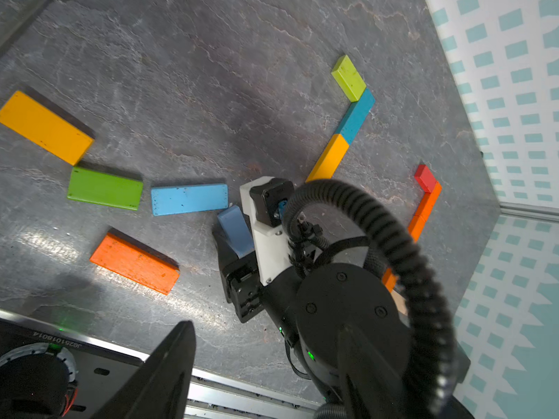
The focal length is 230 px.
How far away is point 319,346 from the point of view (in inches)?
5.26

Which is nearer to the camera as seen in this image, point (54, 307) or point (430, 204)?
point (54, 307)

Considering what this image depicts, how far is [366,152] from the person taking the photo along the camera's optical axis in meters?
0.43

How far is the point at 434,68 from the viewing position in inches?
19.58

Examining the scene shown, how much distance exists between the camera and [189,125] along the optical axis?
267 millimetres

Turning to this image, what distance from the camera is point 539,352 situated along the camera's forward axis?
2.136 ft

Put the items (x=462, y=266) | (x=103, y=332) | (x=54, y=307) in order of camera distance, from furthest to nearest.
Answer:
(x=462, y=266) → (x=103, y=332) → (x=54, y=307)

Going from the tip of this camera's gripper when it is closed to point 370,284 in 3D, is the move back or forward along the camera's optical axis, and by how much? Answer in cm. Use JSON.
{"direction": "forward", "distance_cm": 5.3}

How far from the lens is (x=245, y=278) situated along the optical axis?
0.23m

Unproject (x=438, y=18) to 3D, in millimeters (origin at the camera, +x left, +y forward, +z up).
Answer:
(-329, 499, 373)

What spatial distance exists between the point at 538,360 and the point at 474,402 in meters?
0.19

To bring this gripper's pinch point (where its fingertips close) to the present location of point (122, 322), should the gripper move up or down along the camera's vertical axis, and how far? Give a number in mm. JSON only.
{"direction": "down", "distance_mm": 76}

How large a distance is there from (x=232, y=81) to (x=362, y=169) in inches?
10.59

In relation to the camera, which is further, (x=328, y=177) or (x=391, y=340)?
(x=328, y=177)

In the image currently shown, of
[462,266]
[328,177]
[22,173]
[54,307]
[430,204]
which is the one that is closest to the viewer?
[22,173]

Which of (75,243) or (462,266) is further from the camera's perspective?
(462,266)

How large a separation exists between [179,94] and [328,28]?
243 millimetres

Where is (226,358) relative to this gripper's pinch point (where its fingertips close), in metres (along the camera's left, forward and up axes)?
(0.073, 0.252, -0.159)

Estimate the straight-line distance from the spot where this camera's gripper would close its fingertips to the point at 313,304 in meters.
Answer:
0.06

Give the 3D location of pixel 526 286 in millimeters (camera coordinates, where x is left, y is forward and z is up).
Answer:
(-707, 727, -207)

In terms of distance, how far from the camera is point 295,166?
1.167 feet

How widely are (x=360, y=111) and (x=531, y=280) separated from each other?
763 millimetres

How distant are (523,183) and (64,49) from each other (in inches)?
42.04

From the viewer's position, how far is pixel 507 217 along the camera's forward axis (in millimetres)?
838

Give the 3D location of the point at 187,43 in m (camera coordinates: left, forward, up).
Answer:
(0.103, 0.251, 0.174)

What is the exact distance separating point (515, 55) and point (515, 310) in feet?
2.07

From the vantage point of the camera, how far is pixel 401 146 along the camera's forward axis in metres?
0.48
